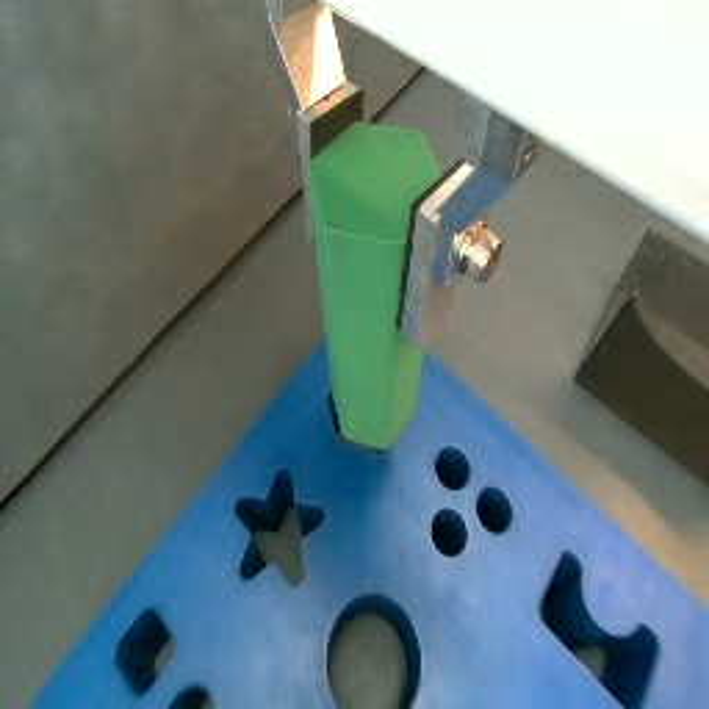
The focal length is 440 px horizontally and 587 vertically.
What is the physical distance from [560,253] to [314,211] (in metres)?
0.306

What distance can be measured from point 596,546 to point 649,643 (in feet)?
0.128

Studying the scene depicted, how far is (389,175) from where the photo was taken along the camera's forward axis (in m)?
0.137

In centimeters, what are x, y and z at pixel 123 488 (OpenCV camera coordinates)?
(-14.7, 6.5, 28.4)

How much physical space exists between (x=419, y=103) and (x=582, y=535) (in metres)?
0.356

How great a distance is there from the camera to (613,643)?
0.737 ft

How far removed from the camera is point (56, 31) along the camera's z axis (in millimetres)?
274

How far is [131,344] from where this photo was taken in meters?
0.313

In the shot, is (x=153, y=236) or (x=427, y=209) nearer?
(x=427, y=209)

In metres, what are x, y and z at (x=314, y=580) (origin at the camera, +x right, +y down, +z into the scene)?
(-0.016, 0.083, 0.216)

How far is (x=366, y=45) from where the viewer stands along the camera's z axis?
0.418 m

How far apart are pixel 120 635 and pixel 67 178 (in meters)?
0.217

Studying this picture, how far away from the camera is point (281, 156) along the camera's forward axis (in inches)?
14.88

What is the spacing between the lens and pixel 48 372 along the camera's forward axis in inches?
11.13

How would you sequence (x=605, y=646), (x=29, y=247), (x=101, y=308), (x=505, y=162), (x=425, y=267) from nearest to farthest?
1. (x=505, y=162)
2. (x=425, y=267)
3. (x=605, y=646)
4. (x=29, y=247)
5. (x=101, y=308)

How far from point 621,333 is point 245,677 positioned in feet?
0.868

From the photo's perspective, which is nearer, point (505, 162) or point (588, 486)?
point (505, 162)

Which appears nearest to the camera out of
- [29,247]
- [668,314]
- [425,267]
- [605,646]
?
[425,267]

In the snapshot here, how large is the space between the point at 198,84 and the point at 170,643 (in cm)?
29.2

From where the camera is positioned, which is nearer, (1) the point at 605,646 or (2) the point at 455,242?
(2) the point at 455,242

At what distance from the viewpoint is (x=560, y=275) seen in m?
0.362

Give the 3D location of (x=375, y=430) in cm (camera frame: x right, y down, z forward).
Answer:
(1.3, 2.4, 19.1)

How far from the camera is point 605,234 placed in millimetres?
382
